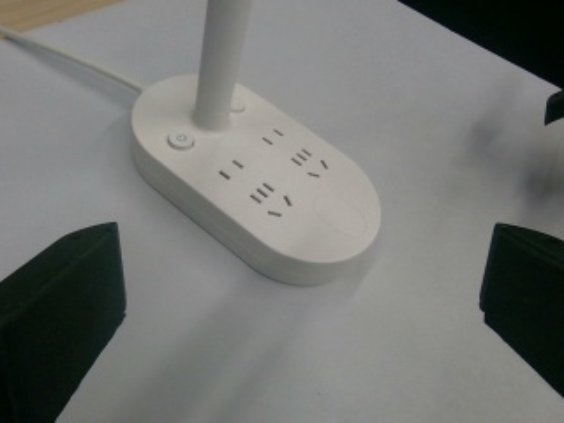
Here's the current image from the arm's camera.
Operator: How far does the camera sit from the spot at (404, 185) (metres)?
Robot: 0.312m
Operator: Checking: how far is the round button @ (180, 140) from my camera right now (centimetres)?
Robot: 23.2cm
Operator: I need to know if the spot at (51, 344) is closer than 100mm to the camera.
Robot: Yes
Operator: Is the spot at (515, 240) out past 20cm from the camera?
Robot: No
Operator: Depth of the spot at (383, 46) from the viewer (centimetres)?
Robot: 44.3cm
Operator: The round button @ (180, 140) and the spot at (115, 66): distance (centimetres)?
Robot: 12.7cm
